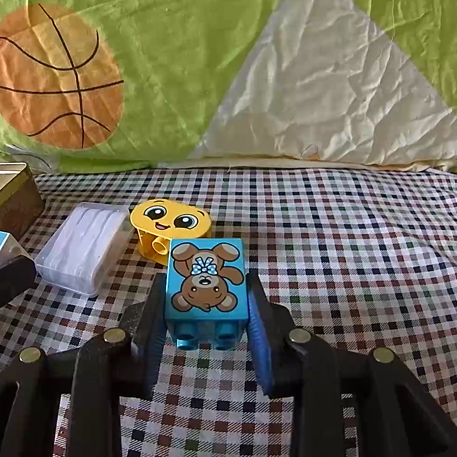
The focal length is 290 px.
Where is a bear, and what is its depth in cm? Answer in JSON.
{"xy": [204, 289], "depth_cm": 10.4}
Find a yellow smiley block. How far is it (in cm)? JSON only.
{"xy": [160, 220], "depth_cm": 20.0}
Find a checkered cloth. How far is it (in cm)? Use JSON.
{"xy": [428, 266], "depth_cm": 17.4}
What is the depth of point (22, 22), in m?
0.182
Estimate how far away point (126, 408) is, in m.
0.119
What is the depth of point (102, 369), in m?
0.062
